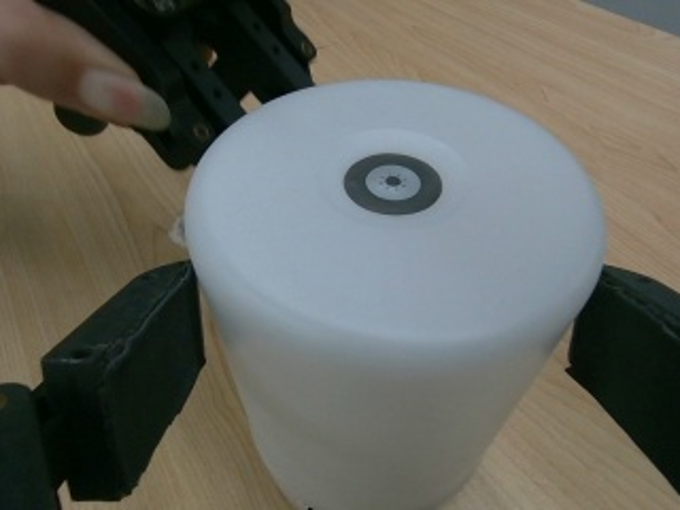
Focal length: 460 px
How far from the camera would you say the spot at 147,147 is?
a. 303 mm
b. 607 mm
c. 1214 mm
a
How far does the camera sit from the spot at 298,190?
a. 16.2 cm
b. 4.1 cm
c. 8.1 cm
c
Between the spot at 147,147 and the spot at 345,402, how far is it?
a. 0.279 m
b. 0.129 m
a
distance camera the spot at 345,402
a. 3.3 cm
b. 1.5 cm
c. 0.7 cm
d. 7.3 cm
d
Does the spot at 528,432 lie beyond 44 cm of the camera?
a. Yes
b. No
b
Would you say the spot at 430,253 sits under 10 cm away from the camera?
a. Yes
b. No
a
